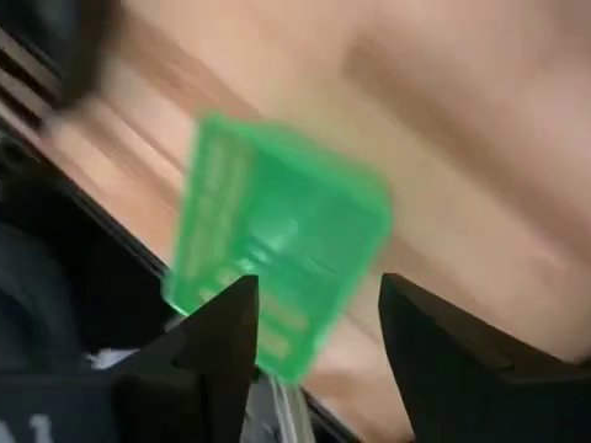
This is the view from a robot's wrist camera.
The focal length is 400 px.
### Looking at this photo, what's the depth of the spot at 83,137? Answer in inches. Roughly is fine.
14

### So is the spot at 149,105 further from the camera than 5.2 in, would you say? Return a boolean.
true

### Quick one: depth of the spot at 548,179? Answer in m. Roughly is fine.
0.21

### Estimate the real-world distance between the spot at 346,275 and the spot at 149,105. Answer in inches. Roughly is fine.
8

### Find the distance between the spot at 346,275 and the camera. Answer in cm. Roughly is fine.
29

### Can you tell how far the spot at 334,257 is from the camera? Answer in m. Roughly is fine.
0.29

